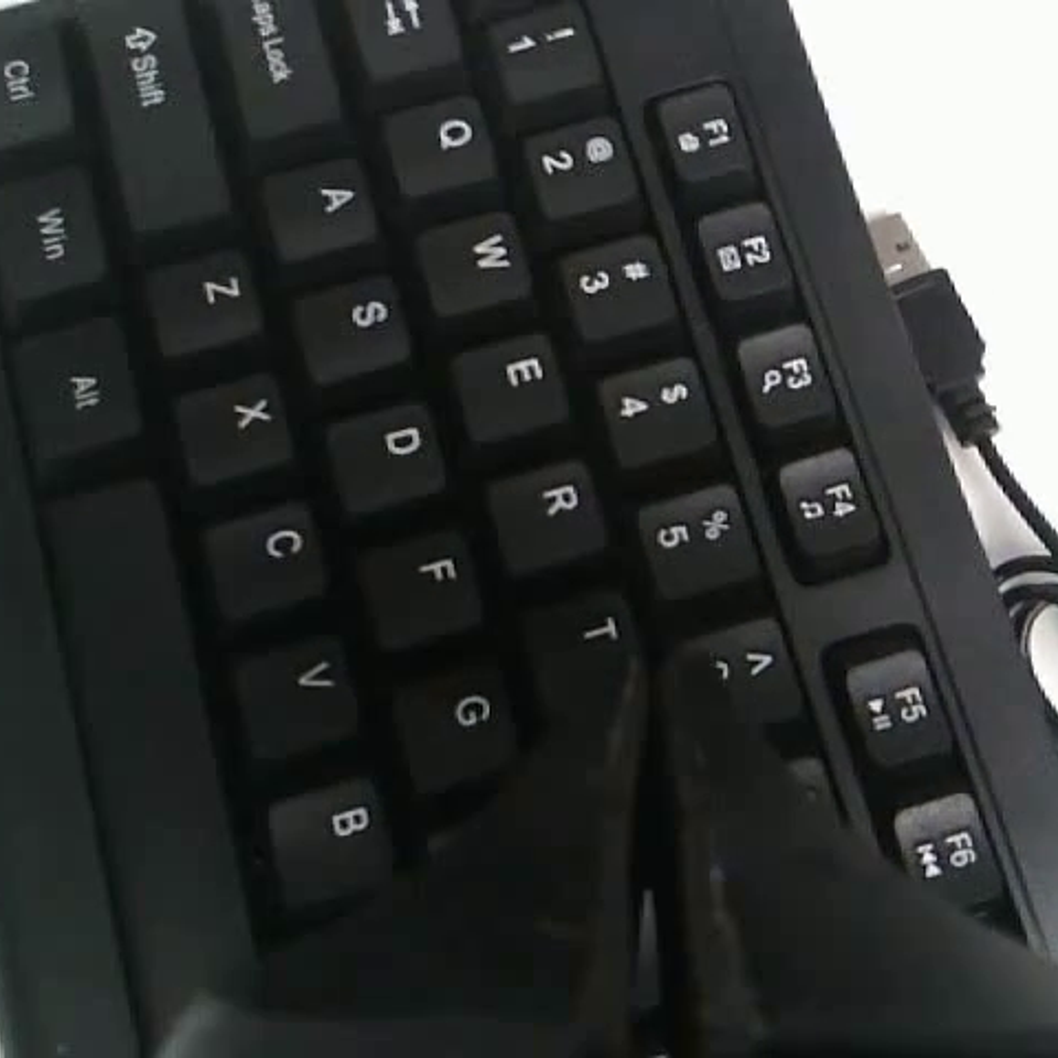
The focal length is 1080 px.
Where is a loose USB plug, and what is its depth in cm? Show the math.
Pixel: (926, 289)
Opposite edges: (896, 214), (985, 438)
Apparent size = √((985 - 896)² + (438 - 214)²) = 241 px
Physical size ≈ 4.0 cm
Distance from the camera = focal length · physical size / apparent size = 1080 · 4.0 / 241 = 17.9 cm
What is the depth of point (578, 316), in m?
0.154
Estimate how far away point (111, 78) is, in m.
0.159
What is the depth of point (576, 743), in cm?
9.3
